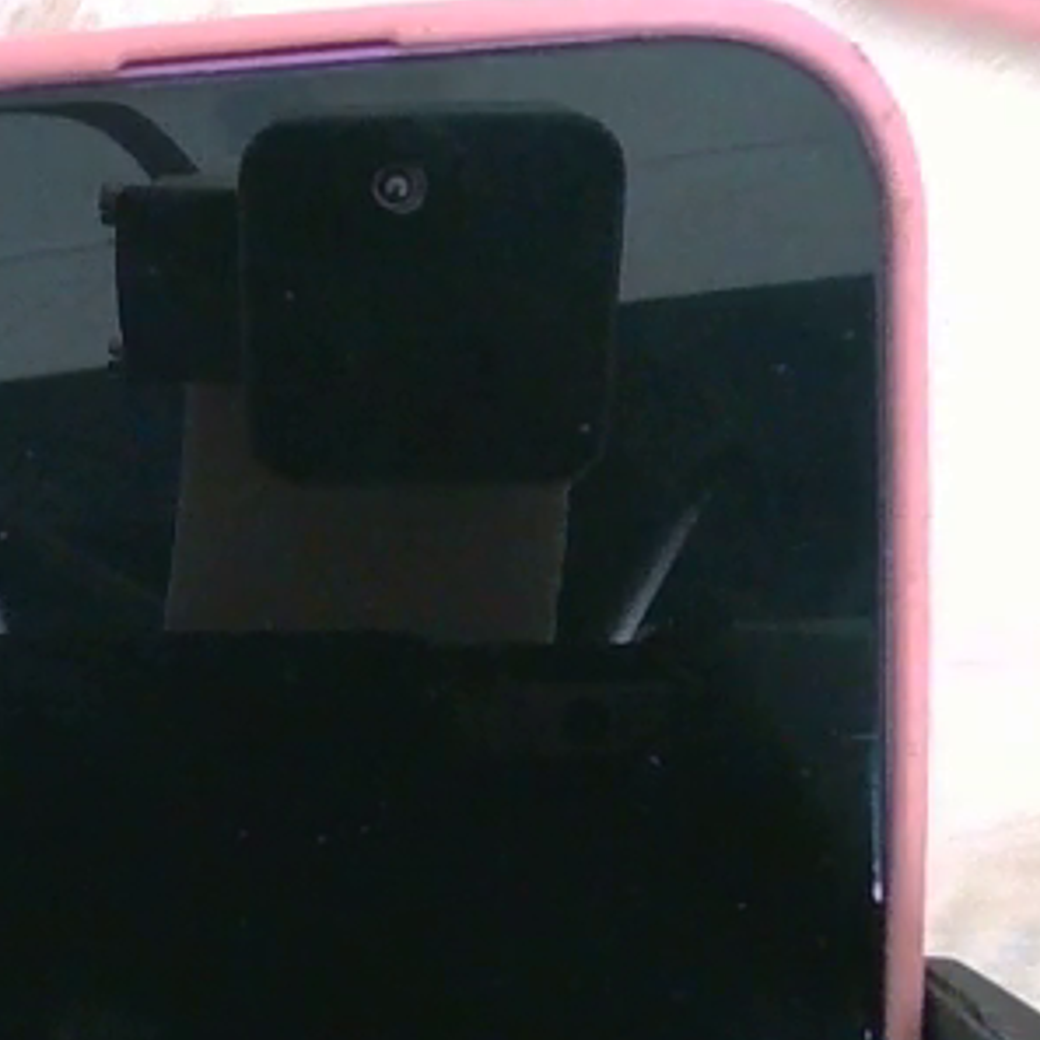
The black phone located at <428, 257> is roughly 22 mm across.
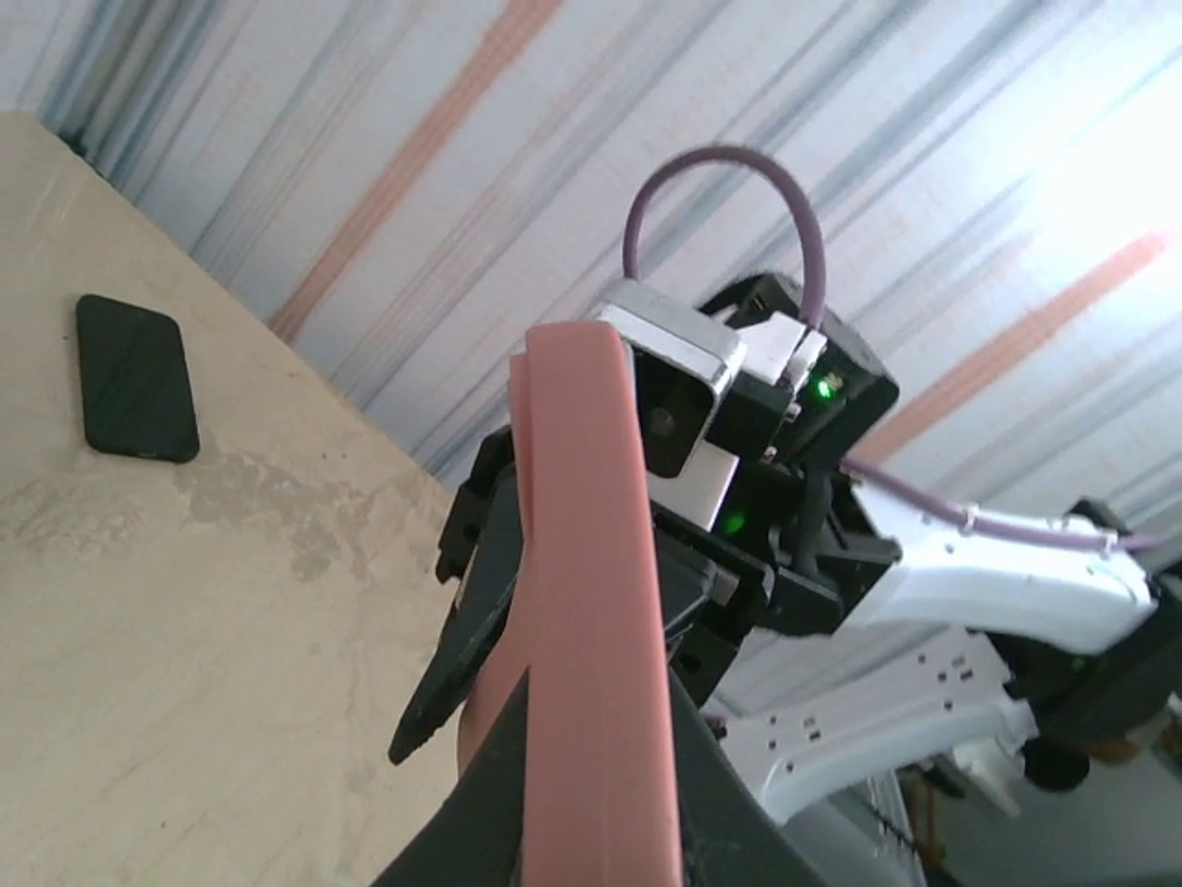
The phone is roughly 74 mm across.
